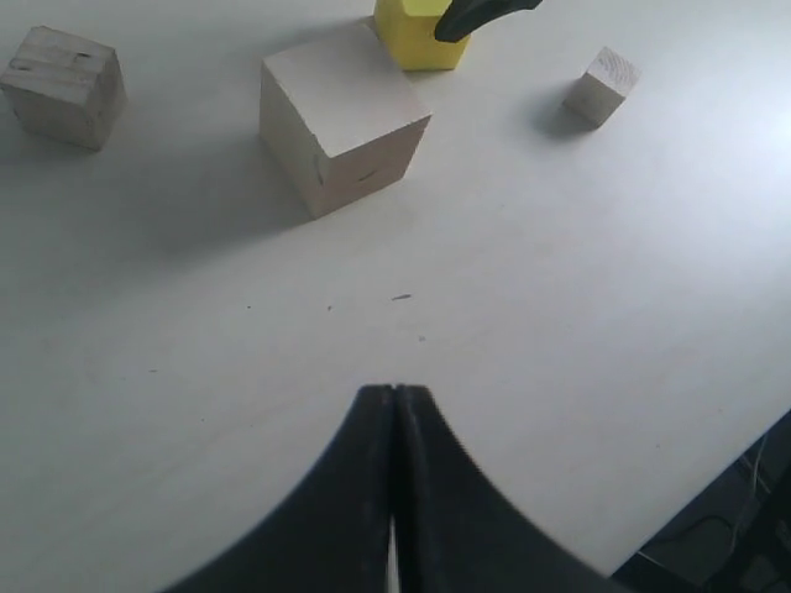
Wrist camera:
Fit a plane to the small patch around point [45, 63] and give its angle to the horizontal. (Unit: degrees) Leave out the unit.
1

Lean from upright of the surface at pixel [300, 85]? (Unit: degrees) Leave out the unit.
89

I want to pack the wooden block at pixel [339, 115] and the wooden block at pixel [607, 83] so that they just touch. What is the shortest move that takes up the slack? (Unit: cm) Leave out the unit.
17.2

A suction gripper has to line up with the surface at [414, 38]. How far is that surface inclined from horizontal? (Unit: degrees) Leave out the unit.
88

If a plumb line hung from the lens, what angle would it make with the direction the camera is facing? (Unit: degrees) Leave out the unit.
24

